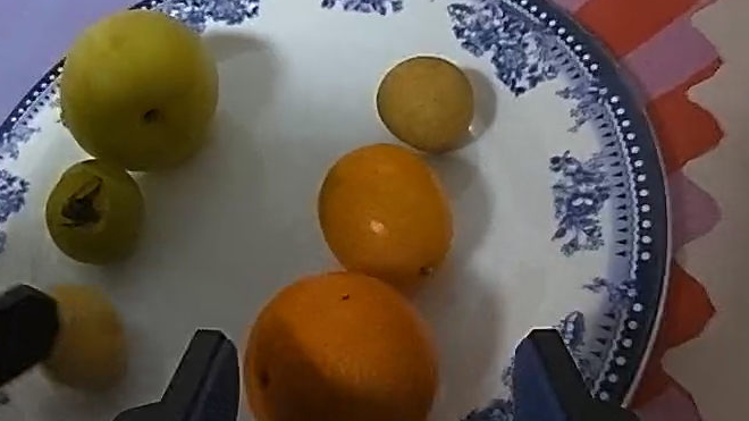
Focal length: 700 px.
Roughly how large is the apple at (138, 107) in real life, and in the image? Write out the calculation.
Real span ≈ 4.7 cm
Endpoints: (138, 9), (138, 170)
Span in the image = 170 - 9 = 161 px
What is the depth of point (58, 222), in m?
0.179
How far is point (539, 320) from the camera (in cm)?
15.2
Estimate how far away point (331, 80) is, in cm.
22.0
